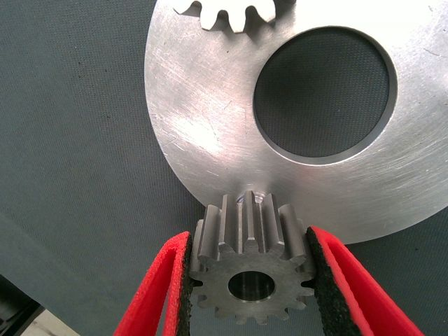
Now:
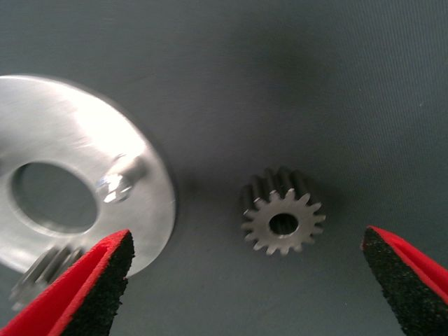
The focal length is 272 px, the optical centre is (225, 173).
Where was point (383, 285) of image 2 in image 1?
on the gripper
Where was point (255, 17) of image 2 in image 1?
out of view
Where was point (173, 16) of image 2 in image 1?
out of view
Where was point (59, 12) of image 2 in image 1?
out of view
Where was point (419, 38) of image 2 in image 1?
out of view
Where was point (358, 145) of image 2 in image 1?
out of view
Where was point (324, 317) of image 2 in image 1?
out of view
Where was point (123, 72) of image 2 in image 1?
out of view
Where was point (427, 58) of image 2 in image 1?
out of view
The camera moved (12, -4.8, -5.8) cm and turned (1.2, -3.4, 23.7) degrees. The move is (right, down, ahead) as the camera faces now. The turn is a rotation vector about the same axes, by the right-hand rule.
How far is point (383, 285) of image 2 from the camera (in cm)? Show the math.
In image 1: it moves with the camera, so can't triangulate
Estimated depth ~ 8.8 cm
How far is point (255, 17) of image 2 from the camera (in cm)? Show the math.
In image 1: out of view, so can't triangulate
Estimated depth ~ 12.4 cm
